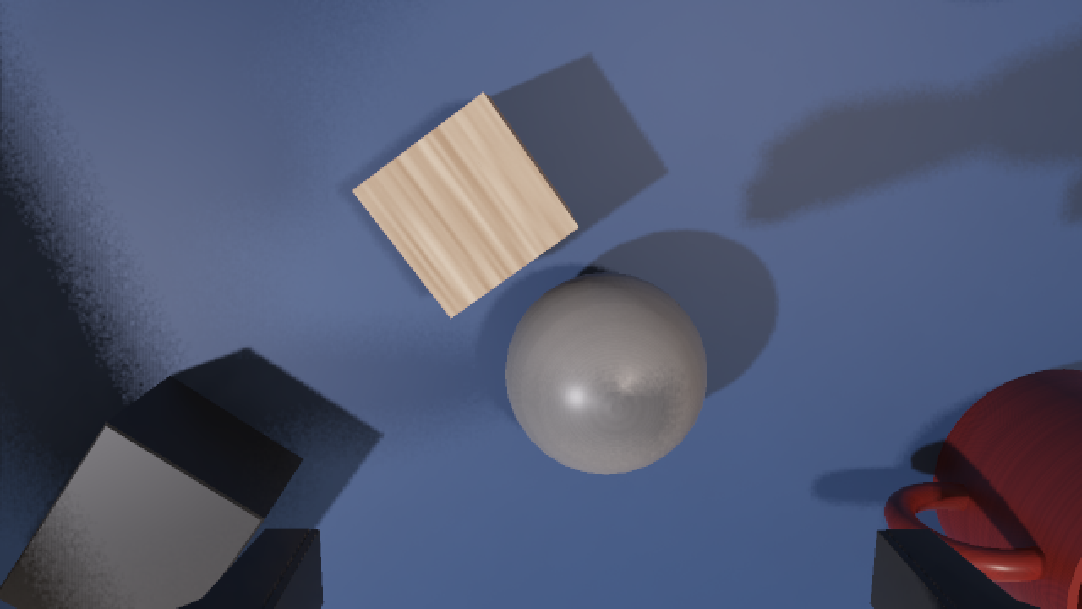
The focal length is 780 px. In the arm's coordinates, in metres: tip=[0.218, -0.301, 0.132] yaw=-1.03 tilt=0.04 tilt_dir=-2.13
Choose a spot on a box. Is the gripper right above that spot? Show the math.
Box: pixel (153, 508)
Spot straight below the gripper: (565, 373)
Gap right in the picture ≈ -0.133 m
Gap up in the picture ≈ -0.050 m
Picture right, in the arm's axes = (cos(yaw), sin(yaw)) = (cos(-1.03), sin(-1.03)) = (0.515, -0.857)
Picture up, in the arm's axes = (-sin(yaw), cos(yaw)) = (0.857, 0.515)
Move = gap right * picture right + gap up * picture up = -0.133 * (0.515, -0.857) + (-0.050) * (0.857, 0.515) = (-0.111, 0.088) m
New position = tip + move = (0.218, -0.301) + (-0.111, 0.088) = (0.107, -0.213) m
Length of the move = sqrt((-0.111)^2 + 0.088^2) = 0.142 m
Lined up (within 0.02 m)? 0.142 >= 0.02, so no
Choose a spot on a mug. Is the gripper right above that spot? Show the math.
Mug: pixel (1011, 489)
Spot straight below the gripper: (565, 373)
Gap right in the picture ≈ 0.153 m
Gap up in the picture ≈ -0.048 m
Picture right, in the arm's axes = (cos(yaw), sin(yaw)) = (cos(-1.03), sin(-1.03)) = (0.515, -0.857)
Picture up, in the arm's axes = (-sin(yaw), cos(yaw)) = (0.857, 0.515)
Move = gap right * picture right + gap up * picture up = 0.153 * (0.515, -0.857) + (-0.048) * (0.857, 0.515) = (0.038, -0.156) m
New position = tip + move = (0.218, -0.301) + (0.038, -0.156) = (0.256, -0.457) m
Length of the move = sqrt(0.038^2 + (-0.156)^2) = 0.161 m
Lined up (within 0.02 m)? 0.161 >= 0.02, so no
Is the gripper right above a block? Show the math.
Block: pixel (467, 205)
Spot straight below the gripper: (565, 373)
Gap right in the picture ≈ -0.029 m
Gap up in the picture ≈ 0.048 m
Picture right, in the arm's axes = (cos(yaw), sin(yaw)) = (cos(-1.03), sin(-1.03)) = (0.515, -0.857)
Picture up, in the arm's axes = (-sin(yaw), cos(yaw)) = (0.857, 0.515)
Move = gap right * picture right + gap up * picture up = -0.029 * (0.515, -0.857) + 0.048 * (0.857, 0.515) = (0.026, 0.050) m
New position = tip + move = (0.218, -0.301) + (0.026, 0.050) = (0.244, -0.251) m
Length of the move = sqrt(0.026^2 + 0.050^2) = 0.056 m
Lined up (within 0.02 m)? 0.056 >= 0.02, so no
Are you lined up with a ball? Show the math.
Ball: pixel (606, 373)
Spot straight below the gripper: (565, 373)
Gap right in the picture ≈ 0.011 m
Gap up in the picture ≈ 0.001 m
Picture right, in the arm's axes = (cos(yaw), sin(yaw)) = (cos(-1.03), sin(-1.03)) = (0.515, -0.857)
Picture up, in the arm's axes = (-sin(yaw), cos(yaw)) = (0.857, 0.515)
Move = gap right * picture right + gap up * picture up = 0.011 * (0.515, -0.857) + 0.001 * (0.857, 0.515) = (0.007, -0.009) m
New position = tip + move = (0.218, -0.301) + (0.007, -0.009) = (0.225, -0.310) m
Length of the move = sqrt(0.007^2 + (-0.009)^2) = 0.011 m
Lined up (within 0.02 m)? 0.011 < 0.02, so yes
